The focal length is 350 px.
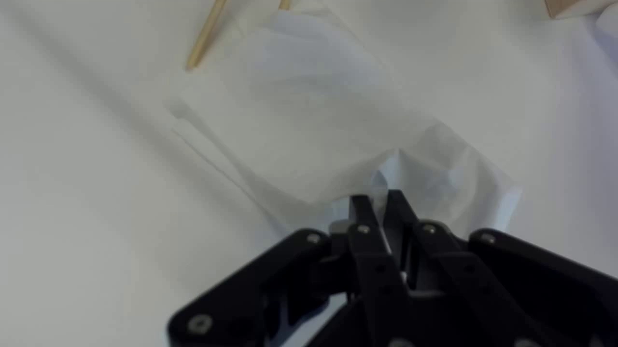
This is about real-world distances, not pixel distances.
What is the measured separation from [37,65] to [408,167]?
20.0 centimetres

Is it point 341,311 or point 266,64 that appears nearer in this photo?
point 341,311

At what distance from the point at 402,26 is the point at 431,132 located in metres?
0.07

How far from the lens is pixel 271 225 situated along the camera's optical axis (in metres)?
0.20

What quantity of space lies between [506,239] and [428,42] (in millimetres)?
154

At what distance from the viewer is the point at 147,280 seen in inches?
7.18

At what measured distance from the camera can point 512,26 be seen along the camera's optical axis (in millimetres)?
244

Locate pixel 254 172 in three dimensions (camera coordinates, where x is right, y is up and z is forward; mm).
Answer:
(-31, 1, 194)

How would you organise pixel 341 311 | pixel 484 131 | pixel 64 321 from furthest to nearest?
pixel 484 131 > pixel 64 321 > pixel 341 311

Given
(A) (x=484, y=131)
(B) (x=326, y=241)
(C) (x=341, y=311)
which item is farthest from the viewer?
(A) (x=484, y=131)

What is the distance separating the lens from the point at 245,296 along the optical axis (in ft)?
0.30

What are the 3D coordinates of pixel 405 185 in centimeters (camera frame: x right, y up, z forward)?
(5.1, -0.6, 19.3)

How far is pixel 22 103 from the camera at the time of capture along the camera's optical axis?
17.8 cm

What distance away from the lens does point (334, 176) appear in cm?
19.5

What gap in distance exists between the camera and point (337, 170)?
0.20 m

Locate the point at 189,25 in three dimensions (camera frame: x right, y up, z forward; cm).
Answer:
(-6.8, 8.4, 19.8)

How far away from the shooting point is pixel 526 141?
23.8 cm

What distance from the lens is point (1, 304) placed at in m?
0.17

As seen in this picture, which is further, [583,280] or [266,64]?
[266,64]

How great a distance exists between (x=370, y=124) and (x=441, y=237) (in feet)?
0.32

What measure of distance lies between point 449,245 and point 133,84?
174 mm

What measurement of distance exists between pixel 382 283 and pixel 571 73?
9.87 inches

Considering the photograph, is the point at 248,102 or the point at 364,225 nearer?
the point at 364,225
